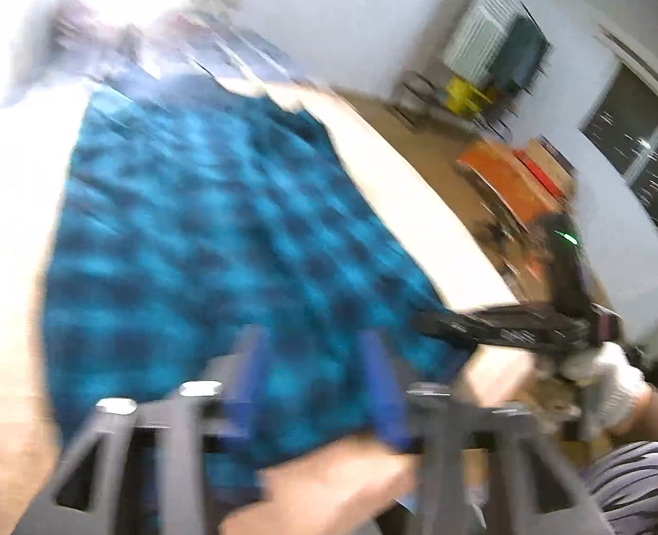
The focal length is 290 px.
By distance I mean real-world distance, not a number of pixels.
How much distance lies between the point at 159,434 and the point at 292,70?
3.535ft

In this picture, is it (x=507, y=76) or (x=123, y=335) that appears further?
(x=507, y=76)

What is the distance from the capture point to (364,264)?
324 millimetres

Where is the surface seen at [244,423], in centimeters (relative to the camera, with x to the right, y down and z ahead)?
(-2.2, 4.2, 6.9)

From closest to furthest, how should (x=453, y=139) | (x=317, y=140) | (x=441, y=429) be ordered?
(x=441, y=429) < (x=317, y=140) < (x=453, y=139)

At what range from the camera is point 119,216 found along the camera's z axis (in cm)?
23.1

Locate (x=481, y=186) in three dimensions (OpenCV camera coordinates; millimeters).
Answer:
(1010, -524, 1690)

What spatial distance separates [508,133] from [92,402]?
386.2cm

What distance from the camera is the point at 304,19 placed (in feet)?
4.491

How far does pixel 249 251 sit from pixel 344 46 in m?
2.113

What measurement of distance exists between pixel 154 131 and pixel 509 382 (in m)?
0.616

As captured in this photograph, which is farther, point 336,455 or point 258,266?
point 258,266

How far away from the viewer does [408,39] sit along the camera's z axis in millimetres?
1797

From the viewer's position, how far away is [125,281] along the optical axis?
0.662 feet

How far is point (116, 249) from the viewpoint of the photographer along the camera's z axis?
213 mm

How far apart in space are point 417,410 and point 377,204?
1.364ft

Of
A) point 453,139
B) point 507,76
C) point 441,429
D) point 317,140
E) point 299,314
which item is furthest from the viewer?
point 453,139

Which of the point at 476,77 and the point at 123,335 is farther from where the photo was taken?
the point at 476,77

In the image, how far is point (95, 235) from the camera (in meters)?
0.207

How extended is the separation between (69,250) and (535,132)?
376.8 cm

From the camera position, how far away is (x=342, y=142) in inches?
21.85

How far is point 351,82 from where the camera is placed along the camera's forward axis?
6.534ft

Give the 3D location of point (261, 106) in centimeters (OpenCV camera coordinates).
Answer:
(-12.3, -30.1, 47.9)
